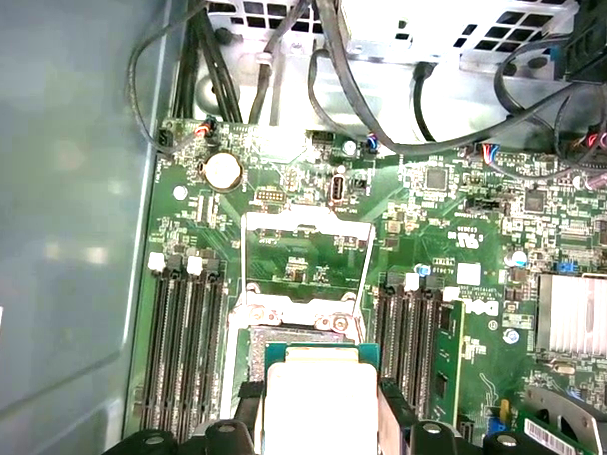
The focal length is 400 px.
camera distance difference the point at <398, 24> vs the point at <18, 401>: 2.4cm
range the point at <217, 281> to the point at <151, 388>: 7.0cm
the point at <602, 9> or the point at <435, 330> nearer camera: the point at <602, 9>
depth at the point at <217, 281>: 22.0cm
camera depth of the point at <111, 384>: 20.0cm
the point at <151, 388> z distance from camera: 21.4cm
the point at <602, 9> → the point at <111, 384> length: 28.7cm
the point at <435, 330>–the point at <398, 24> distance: 15.3cm
